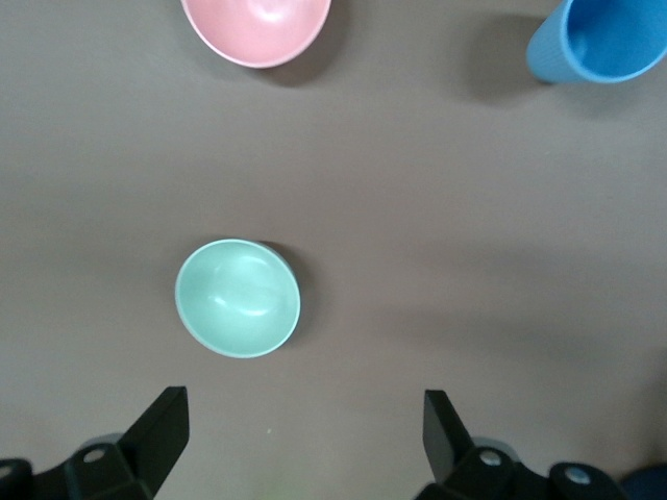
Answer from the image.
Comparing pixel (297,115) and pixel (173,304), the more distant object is pixel (173,304).
